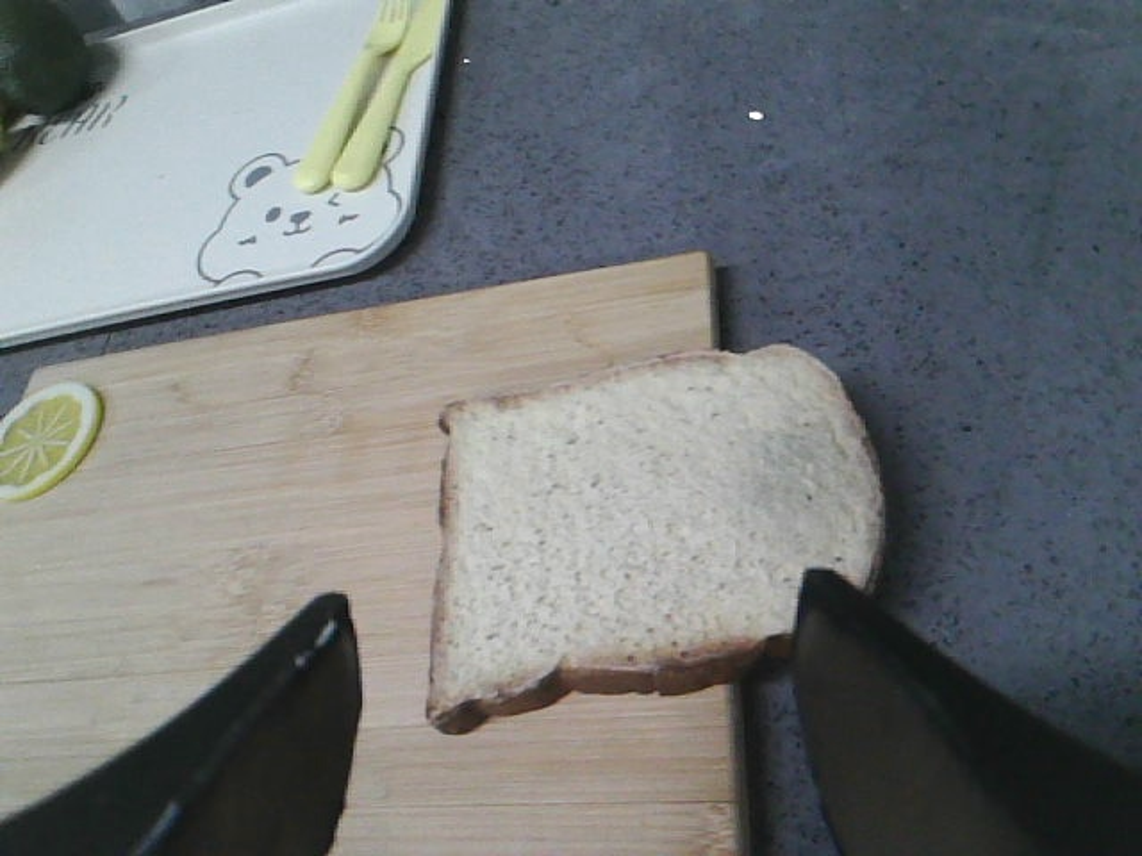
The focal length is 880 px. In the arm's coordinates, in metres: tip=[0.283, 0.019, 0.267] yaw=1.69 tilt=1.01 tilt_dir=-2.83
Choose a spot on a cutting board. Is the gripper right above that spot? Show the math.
Cutting board: at (259, 473)
Spot straight below the gripper: (757, 842)
Gap right in the image ≈ -0.175 m
Gap up in the image ≈ 0.140 m
Image right, in the arm's axes = (cos(yaw), sin(yaw)) = (cos(1.69), sin(1.69)) = (-0.119, 0.993)
Image up, in the arm's axes = (-sin(yaw), cos(yaw)) = (-0.993, -0.119)
Move = gap right × image right + gap up × image up = -0.175 × (-0.119, 0.993) + 0.140 × (-0.993, -0.119) = (-0.118, -0.190) m
Goal = tip + move = (0.283, 0.019) + (-0.118, -0.190) = (0.165, -0.171) m
Distance to move = √((-0.118)² + (-0.190)²) = 0.224 m
Lined up (within 0.02 m)? 0.224 ≥ 0.02, so no
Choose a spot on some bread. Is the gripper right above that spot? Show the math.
Bread: at (639, 512)
Spot straight below the gripper: (757, 842)
Gap right in the image ≈ -0.021 m
Gap up in the image ≈ 0.089 m
Image right, in the arm's axes = (cos(yaw), sin(yaw)) = (cos(1.69), sin(1.69)) = (-0.119, 0.993)
Image up, in the arm's axes = (-sin(yaw), cos(yaw)) = (-0.993, -0.119)
Move = gap right × image right + gap up × image up = -0.021 × (-0.119, 0.993) + 0.089 × (-0.993, -0.119) = (-0.086, -0.031) m
Goal = tip + move = (0.283, 0.019) + (-0.086, -0.031) = (0.197, -0.012) m
Distance to move = √((-0.086)² + (-0.031)²) = 0.091 m
Lined up (within 0.02 m)? 0.091 ≥ 0.02, so no
